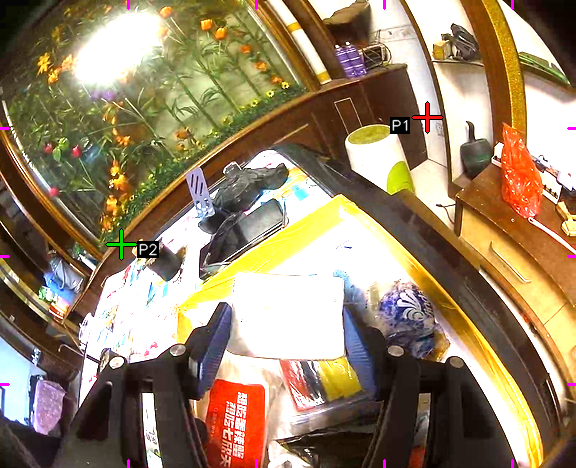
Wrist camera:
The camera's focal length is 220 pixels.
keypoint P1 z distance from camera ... 102.7 centimeters.
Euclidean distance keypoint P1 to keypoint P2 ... 219.0 centimeters.
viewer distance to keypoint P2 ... 118.9 centimeters.
